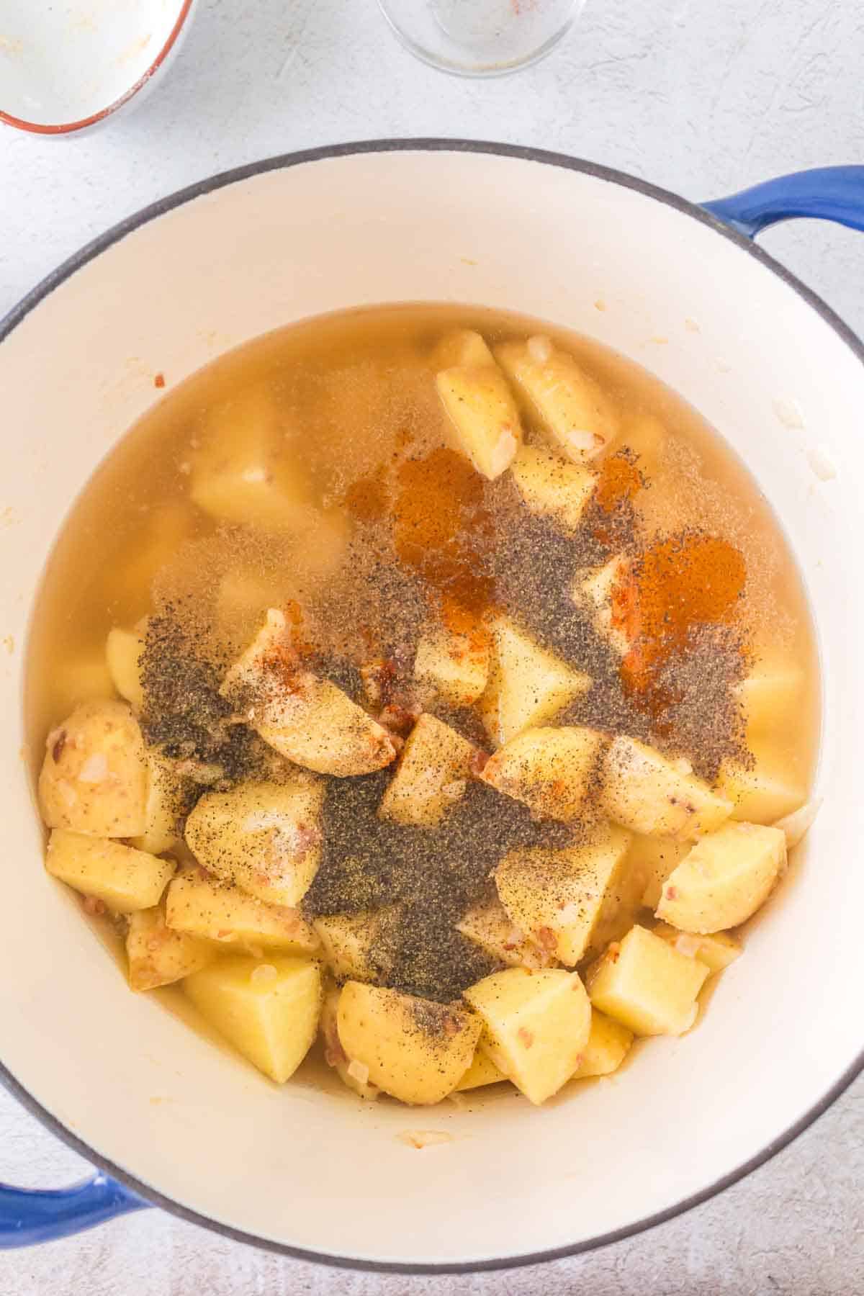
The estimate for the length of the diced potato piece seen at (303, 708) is 4.5 cm.
